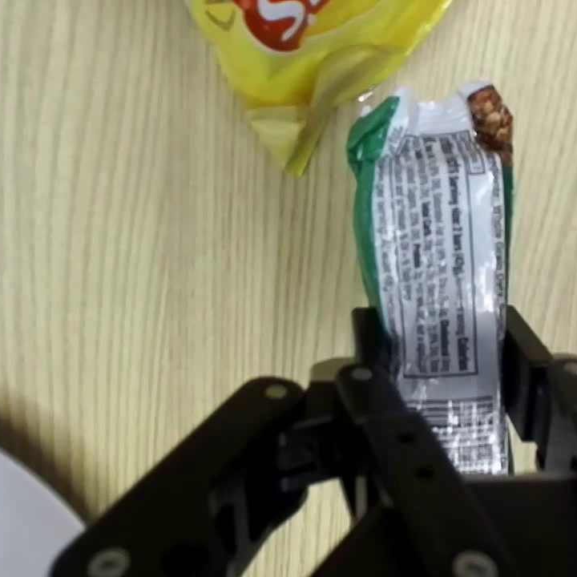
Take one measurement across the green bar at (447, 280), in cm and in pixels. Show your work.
Actual size ≈ 3.5 cm
Endpoints: (365, 288), (506, 276)
Size in the image = √((506 − 365)² + (288 − 276)²) = 142 px
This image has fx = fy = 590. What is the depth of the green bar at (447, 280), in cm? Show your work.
Distance = focal length × actual size ÷ size in the image = 590 × 3.5 ÷ 142 = 14.5 cm
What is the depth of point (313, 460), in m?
0.120
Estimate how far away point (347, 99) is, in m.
0.200
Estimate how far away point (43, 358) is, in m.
0.231
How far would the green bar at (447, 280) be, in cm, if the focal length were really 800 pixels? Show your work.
Distance = focal length × actual size ÷ size in the image = 800 × 3.5 ÷ 142 = 19.7 cm
